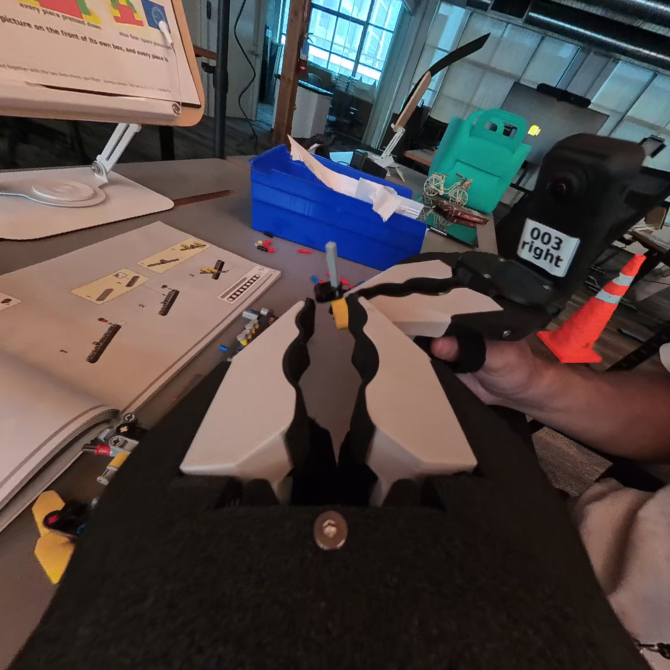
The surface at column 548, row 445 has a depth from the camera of 135 centimetres.
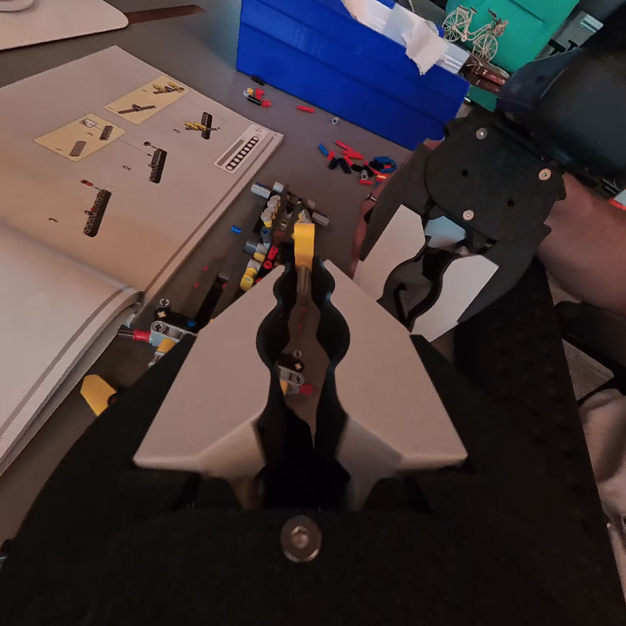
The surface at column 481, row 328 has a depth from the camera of 28 centimetres.
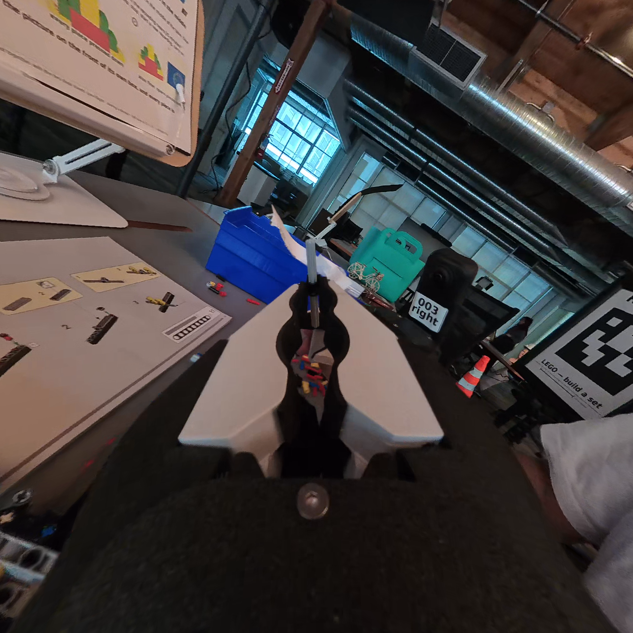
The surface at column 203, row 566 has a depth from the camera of 4 centimetres.
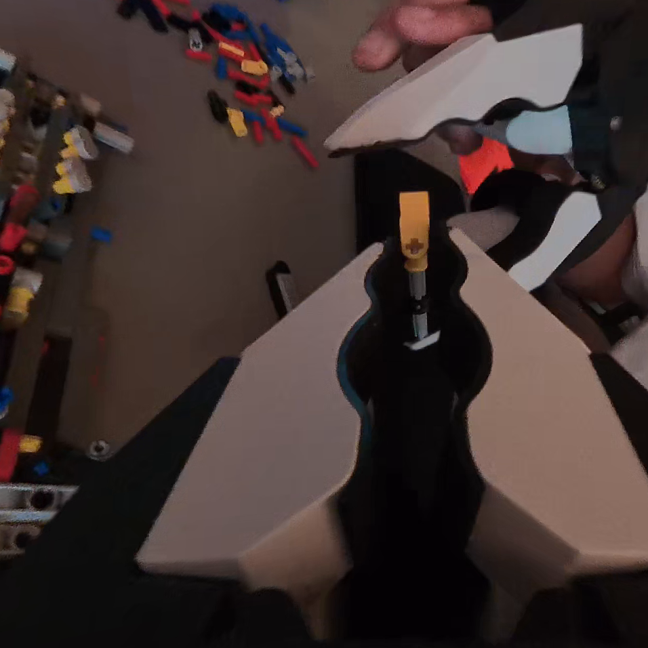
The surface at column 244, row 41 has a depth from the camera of 38 centimetres.
